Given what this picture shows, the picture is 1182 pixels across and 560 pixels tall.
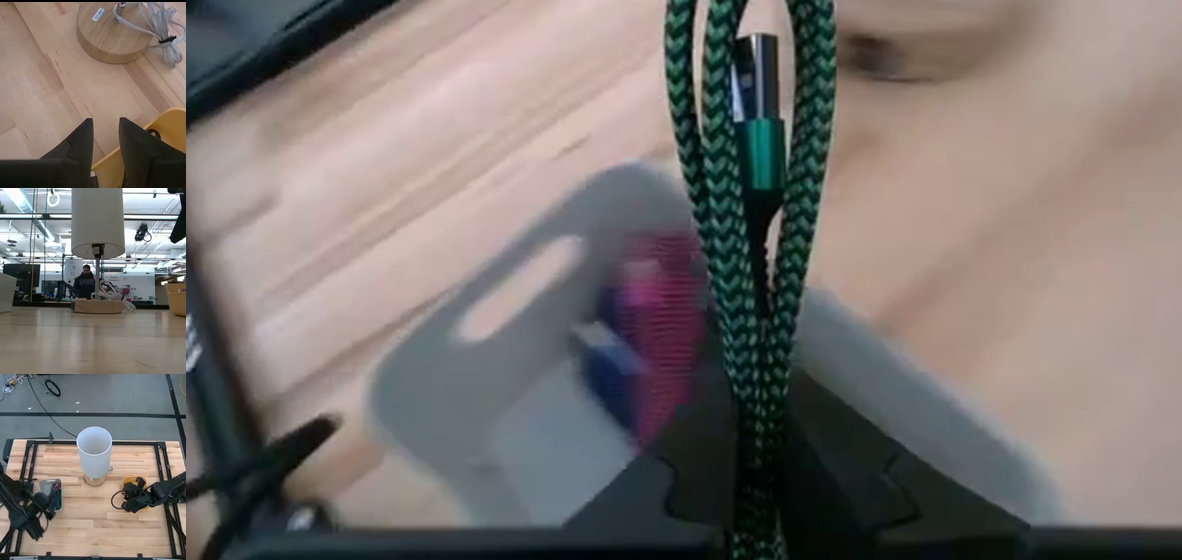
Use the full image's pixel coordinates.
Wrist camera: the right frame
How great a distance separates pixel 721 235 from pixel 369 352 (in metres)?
0.307

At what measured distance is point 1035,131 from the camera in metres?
0.324

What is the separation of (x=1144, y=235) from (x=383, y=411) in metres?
0.336

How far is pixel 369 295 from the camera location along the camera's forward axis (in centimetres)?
35.6

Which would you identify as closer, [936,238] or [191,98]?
[936,238]

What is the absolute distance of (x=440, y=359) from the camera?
0.893 feet

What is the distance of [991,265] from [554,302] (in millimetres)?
204

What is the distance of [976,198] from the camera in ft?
1.032

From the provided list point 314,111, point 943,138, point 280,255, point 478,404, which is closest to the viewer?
point 478,404

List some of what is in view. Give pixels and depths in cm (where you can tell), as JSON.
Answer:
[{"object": "green braided USB cable", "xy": [750, 183]}, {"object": "plug", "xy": [755, 91], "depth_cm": 8.8}]

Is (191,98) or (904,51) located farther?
(191,98)

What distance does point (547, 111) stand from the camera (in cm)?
38.9

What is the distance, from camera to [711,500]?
0.208 feet

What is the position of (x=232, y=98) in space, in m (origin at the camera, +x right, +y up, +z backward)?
(-0.303, 0.122, -0.442)

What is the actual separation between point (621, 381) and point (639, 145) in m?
0.147

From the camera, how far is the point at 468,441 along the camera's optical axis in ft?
0.968

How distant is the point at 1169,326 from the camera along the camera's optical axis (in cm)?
27.3

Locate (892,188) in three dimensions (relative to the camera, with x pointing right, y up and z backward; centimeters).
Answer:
(10.4, 4.5, -32.5)
